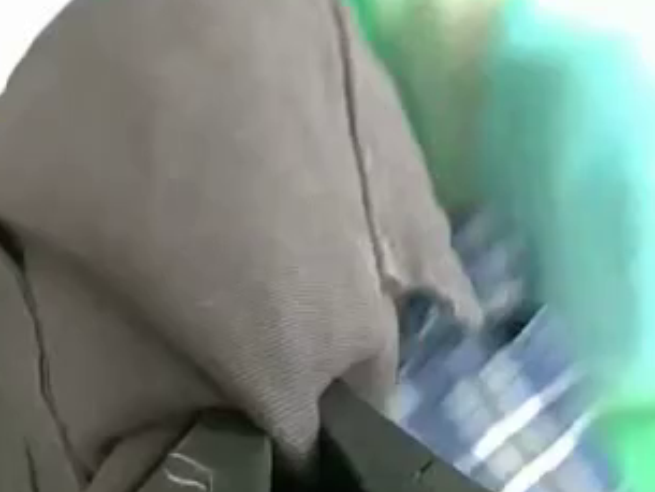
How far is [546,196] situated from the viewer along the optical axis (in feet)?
1.066

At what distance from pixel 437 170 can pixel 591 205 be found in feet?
0.460

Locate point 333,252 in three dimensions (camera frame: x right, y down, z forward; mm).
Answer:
(1, 1, 103)

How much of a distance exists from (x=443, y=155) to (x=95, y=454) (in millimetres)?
350

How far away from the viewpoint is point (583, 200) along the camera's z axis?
0.993 feet

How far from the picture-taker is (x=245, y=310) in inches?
3.57

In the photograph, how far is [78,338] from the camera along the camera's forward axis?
0.097m

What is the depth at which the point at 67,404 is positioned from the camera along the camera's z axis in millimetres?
97

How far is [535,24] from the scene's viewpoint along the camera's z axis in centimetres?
32.2

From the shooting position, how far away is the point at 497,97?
35.4cm

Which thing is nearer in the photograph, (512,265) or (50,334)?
(50,334)

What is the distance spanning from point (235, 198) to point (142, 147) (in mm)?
17

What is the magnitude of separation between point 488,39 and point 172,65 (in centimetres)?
27.7

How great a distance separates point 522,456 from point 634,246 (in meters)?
0.091

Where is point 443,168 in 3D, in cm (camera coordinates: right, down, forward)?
(6.5, -4.4, 42.3)

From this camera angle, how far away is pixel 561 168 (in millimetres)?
313

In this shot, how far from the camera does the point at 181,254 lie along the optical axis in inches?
3.69

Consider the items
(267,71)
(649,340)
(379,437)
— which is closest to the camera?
(379,437)

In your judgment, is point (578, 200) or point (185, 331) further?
point (578, 200)

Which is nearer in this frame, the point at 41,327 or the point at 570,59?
the point at 41,327

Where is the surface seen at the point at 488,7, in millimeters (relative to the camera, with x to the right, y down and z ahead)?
(75, -114, 356)

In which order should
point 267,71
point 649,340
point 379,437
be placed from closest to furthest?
point 379,437 → point 267,71 → point 649,340

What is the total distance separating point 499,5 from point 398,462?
1.028 feet
